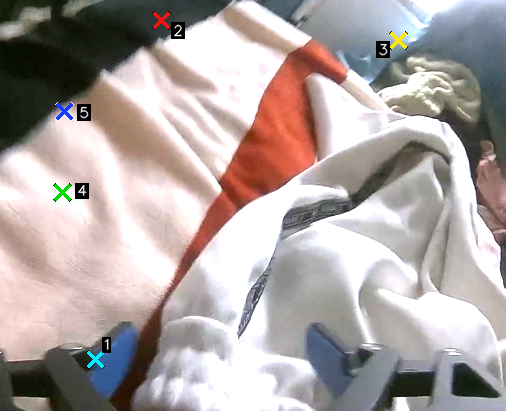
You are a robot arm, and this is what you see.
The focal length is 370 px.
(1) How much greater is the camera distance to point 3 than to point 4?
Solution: 1.303m
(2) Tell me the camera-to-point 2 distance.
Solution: 0.352m
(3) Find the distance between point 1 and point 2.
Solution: 0.356m
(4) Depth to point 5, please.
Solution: 0.206m
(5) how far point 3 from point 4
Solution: 1.689m
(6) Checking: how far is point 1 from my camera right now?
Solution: 0.099m
